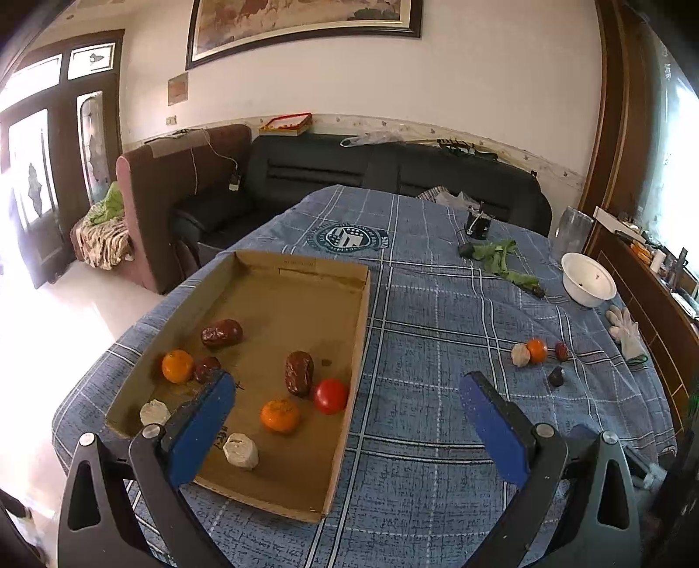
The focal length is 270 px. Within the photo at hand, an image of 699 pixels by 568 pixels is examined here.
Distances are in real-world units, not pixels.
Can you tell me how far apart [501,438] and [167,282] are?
1.774m

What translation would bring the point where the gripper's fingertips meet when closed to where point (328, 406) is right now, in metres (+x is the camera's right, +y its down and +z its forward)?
(-0.016, 0.060, 0.081)

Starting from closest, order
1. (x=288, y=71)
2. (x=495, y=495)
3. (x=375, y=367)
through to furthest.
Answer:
(x=495, y=495) < (x=375, y=367) < (x=288, y=71)

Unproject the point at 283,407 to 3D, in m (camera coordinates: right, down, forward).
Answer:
(-0.052, 0.091, 0.197)

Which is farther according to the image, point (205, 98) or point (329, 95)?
point (205, 98)

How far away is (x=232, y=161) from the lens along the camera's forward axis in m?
1.465

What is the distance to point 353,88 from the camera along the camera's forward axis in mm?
1284

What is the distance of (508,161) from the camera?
4.028 ft

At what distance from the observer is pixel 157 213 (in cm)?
114.8

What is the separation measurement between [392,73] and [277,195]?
1021 millimetres

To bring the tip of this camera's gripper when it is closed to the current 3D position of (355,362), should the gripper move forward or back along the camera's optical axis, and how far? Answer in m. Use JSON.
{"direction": "forward", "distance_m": 0.118}

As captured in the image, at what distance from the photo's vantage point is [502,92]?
1011 mm

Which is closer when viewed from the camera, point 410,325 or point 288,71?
point 410,325

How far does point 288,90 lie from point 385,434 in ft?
6.356

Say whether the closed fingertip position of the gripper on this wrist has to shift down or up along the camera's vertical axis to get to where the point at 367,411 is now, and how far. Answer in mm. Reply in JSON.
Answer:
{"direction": "down", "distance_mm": 73}

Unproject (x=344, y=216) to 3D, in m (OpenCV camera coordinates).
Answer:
(-0.008, -0.176, 0.591)

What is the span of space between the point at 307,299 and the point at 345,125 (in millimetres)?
1510

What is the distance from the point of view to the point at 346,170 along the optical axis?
134.8 centimetres

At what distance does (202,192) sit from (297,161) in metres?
0.593

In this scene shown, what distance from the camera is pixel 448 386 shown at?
25.5 cm

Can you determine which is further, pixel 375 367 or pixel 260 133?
pixel 260 133

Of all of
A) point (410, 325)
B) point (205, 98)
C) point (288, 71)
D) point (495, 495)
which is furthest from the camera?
point (205, 98)

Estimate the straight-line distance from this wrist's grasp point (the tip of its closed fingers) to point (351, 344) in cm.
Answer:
16.2

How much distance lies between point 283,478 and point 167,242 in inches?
61.39

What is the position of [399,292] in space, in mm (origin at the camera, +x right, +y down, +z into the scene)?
(72, -2, 372)

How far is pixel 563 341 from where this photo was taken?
12.24 inches

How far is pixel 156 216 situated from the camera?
1146 millimetres
